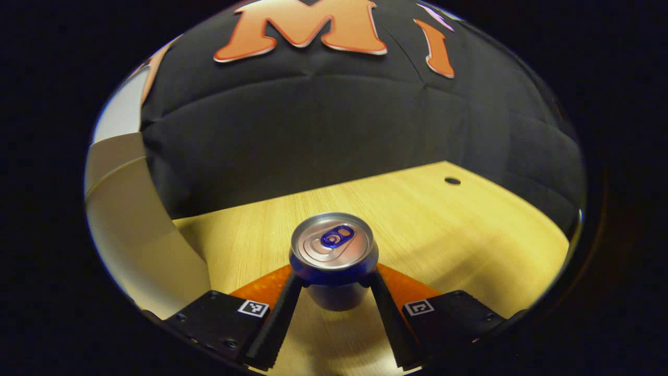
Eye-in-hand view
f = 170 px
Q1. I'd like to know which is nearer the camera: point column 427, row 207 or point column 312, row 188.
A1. point column 427, row 207

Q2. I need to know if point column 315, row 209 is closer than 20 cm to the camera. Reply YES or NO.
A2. NO

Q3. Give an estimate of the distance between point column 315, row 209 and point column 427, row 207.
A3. roughly 24.8 cm

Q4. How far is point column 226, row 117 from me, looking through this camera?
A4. roughly 24.6 cm

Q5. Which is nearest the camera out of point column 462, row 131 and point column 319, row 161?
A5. point column 319, row 161

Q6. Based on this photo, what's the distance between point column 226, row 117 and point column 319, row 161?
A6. roughly 24.0 cm

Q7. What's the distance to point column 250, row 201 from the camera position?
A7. roughly 38.2 cm

